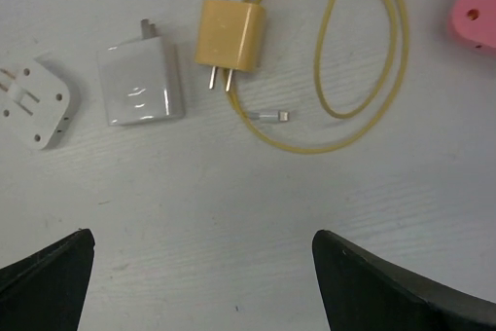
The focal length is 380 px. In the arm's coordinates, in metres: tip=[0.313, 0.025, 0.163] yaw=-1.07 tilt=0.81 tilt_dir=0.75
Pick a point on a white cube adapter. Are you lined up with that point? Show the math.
White cube adapter: pixel (141, 88)
Going straight down, the gripper lands at: (253, 197)
Gap right in the picture ≈ -0.077 m
Gap up in the picture ≈ 0.081 m
Picture right, in the arm's axes = (cos(yaw), sin(yaw)) = (cos(-1.07), sin(-1.07)) = (0.480, -0.877)
Picture up, in the arm's axes = (-sin(yaw), cos(yaw)) = (0.877, 0.480)
Move = gap right · picture right + gap up · picture up = -0.077 · (0.480, -0.877) + 0.081 · (0.877, 0.480) = (0.034, 0.106) m
New position = tip + move = (0.313, 0.025) + (0.034, 0.106) = (0.347, 0.131) m
Length of the move = √(0.034² + 0.106²) = 0.111 m
Lined up (within 0.02 m)? 0.111 ≥ 0.02, so no
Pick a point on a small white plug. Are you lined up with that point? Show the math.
Small white plug: pixel (35, 109)
Going straight down, the gripper lands at: (253, 197)
Gap right in the picture ≈ -0.177 m
Gap up in the picture ≈ 0.071 m
Picture right, in the arm's axes = (cos(yaw), sin(yaw)) = (cos(-1.07), sin(-1.07)) = (0.480, -0.877)
Picture up, in the arm's axes = (-sin(yaw), cos(yaw)) = (0.877, 0.480)
Move = gap right · picture right + gap up · picture up = -0.177 · (0.480, -0.877) + 0.071 · (0.877, 0.480) = (-0.023, 0.189) m
New position = tip + move = (0.313, 0.025) + (-0.023, 0.189) = (0.290, 0.214) m
Length of the move = √((-0.023)² + 0.189²) = 0.190 m
Lined up (within 0.02 m)? 0.190 ≥ 0.02, so no
